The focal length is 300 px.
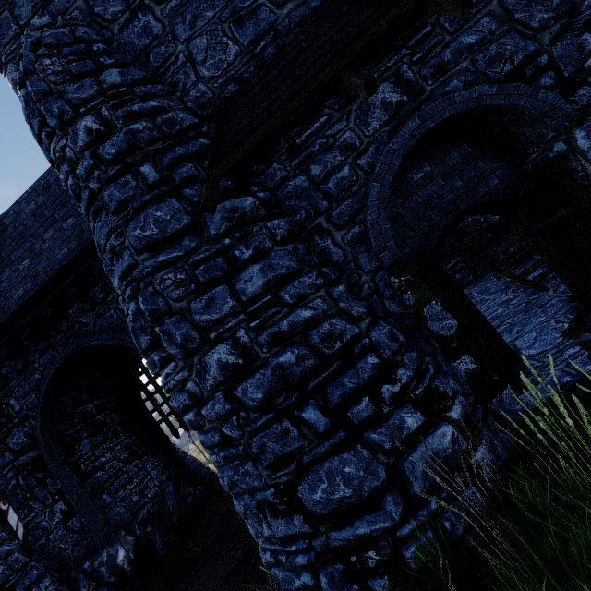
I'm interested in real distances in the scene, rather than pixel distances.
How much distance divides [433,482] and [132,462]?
11.7 m

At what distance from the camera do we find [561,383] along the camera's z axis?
4227 mm

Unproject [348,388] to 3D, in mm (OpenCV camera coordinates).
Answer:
(662, 1157, 3684)

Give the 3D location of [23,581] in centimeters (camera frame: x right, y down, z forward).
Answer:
(-716, 753, 779)

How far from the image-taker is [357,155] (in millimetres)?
4594

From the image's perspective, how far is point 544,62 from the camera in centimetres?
422

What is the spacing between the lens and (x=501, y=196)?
512 cm

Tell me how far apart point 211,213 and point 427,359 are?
3.63m

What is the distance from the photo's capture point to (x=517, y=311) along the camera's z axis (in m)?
7.20

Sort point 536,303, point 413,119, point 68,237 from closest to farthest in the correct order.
point 413,119
point 536,303
point 68,237

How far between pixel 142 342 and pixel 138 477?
978 cm

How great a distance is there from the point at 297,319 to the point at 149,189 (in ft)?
9.52

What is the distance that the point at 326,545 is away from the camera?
347 centimetres

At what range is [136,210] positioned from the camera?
4.29 metres

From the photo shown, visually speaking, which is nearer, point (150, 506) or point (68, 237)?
point (68, 237)

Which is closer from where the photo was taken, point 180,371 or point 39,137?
point 180,371

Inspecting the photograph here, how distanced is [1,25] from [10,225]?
5.30 m

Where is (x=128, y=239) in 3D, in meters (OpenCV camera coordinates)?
(-2.39, -0.80, 4.24)

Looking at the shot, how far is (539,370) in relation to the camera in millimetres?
4883

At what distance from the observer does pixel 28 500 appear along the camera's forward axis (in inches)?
367

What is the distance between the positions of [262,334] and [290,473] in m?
1.71

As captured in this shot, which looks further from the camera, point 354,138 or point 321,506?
point 354,138

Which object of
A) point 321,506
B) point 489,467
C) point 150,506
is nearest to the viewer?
point 321,506
